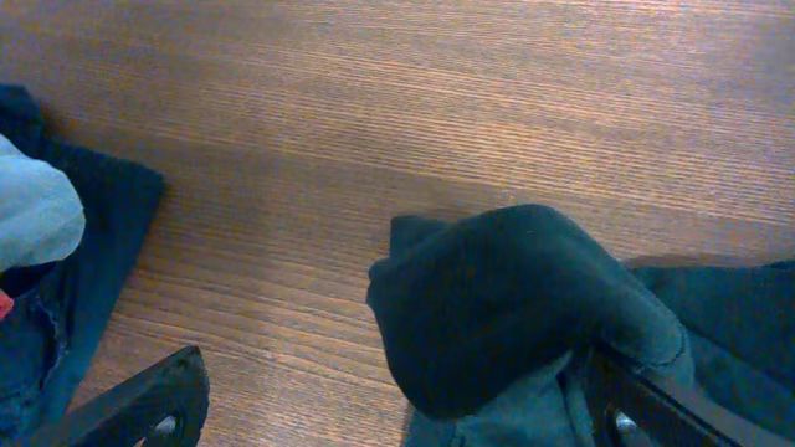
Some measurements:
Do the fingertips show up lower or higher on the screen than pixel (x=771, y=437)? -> higher
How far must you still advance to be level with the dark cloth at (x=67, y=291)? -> about 0.072 meters
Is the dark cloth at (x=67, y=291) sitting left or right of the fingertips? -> left
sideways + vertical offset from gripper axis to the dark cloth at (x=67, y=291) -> 0.143 meters to the left and 0.031 meters down
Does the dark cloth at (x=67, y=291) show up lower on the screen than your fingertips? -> no
